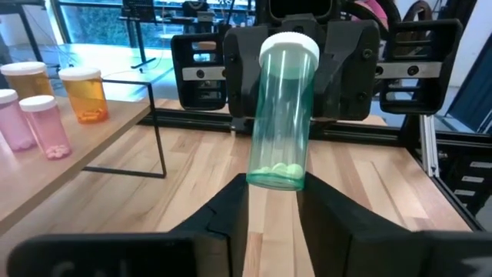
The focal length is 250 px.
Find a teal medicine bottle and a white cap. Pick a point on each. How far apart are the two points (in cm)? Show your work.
Teal medicine bottle: at (289, 52), depth: about 10.2 cm
White cap: at (40, 103), depth: about 23.1 cm
Offset across the image: about 21.2 cm
Depth offset = 23.1 - 10.2 = 12.9 cm
Straight-line distance = sqrt(offset across the image^2 + depth offset^2) = sqrt(21.2^2 + 12.9^2) = 24.8 cm
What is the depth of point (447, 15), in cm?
46.1
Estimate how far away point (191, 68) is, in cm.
18.7
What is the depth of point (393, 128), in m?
0.627
